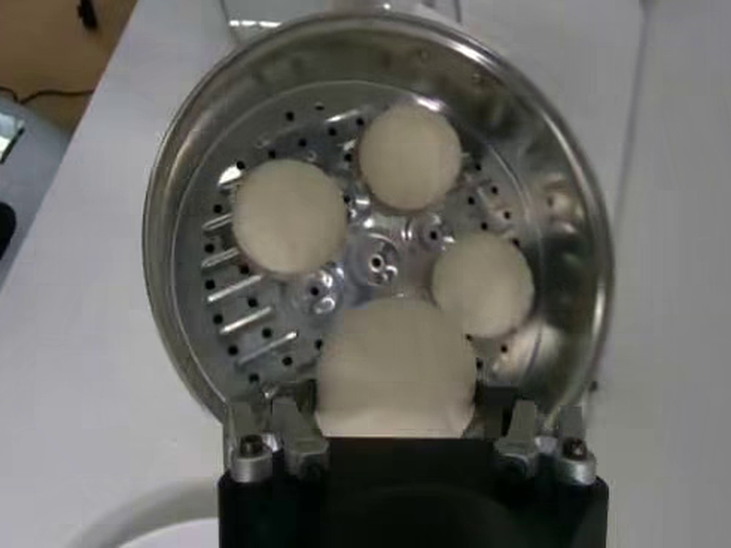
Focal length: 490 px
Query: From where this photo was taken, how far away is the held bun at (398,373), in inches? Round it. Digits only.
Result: 9
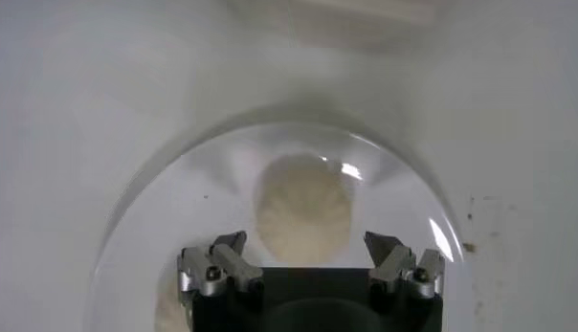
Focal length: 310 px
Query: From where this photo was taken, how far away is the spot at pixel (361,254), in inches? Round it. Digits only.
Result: 11
